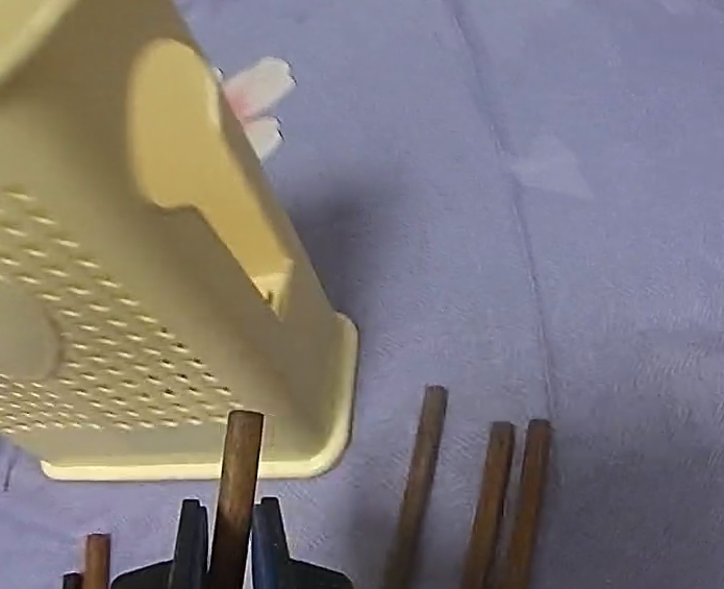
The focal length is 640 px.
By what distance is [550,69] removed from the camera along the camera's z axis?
299mm

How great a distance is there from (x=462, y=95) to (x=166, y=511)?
23.4 centimetres

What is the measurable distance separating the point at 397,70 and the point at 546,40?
8.4 cm

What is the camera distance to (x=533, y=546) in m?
0.170

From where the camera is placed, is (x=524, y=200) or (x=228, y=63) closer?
(x=524, y=200)

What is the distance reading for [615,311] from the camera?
210 mm

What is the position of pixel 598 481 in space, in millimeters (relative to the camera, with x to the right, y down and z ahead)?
(72, 53, 176)

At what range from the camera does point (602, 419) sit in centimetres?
18.9

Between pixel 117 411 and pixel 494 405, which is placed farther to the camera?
pixel 494 405

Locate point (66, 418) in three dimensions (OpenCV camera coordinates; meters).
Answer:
(-0.079, 0.033, 0.157)

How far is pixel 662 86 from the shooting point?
0.268 meters

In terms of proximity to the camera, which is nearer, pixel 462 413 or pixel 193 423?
pixel 193 423

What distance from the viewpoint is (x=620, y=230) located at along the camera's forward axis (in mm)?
230

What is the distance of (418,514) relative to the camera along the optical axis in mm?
187

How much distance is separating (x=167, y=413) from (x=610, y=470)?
0.129 m

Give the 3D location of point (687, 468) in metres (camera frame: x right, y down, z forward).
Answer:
(0.100, 0.048, 0.170)

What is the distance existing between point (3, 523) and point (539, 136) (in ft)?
0.955

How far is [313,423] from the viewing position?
0.170 meters

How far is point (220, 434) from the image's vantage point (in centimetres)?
15.9

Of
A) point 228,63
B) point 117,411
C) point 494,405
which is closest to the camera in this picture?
point 117,411

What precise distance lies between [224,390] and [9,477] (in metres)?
0.177

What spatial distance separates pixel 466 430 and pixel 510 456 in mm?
19

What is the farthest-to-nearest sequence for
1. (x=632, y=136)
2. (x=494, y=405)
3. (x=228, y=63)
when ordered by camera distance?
(x=228, y=63), (x=632, y=136), (x=494, y=405)
